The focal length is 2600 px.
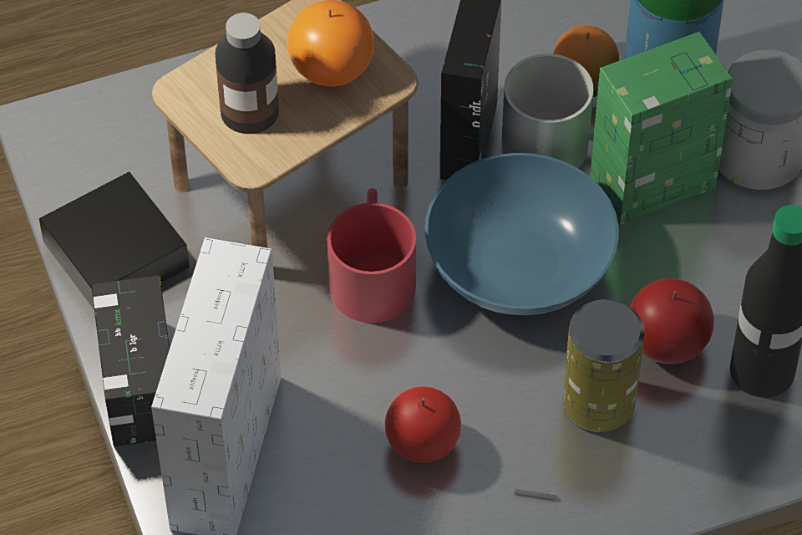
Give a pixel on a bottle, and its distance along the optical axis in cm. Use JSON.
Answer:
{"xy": [246, 76], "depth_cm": 229.2}

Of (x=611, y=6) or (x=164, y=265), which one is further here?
(x=611, y=6)

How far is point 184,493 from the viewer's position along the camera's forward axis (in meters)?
2.231

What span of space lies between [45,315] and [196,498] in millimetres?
1130

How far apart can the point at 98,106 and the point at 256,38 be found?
1.124ft

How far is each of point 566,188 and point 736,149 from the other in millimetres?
165

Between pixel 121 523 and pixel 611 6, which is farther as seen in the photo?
pixel 121 523

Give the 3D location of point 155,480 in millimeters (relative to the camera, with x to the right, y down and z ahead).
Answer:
(-219, 190, 2319)

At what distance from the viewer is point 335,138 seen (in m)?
2.354

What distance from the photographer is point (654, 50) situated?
2.393 metres

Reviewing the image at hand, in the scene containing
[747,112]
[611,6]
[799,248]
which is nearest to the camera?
[799,248]

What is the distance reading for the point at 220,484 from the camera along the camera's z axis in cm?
220.6

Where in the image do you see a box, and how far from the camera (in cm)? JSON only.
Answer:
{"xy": [469, 84], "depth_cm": 239.1}

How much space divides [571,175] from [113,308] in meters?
0.456

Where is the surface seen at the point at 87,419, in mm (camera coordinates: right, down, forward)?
(-390, 188, 3229)

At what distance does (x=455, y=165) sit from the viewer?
8.176 feet

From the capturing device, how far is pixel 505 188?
248.0 cm

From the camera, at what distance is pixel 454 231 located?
2.457 m

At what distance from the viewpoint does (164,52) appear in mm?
3577
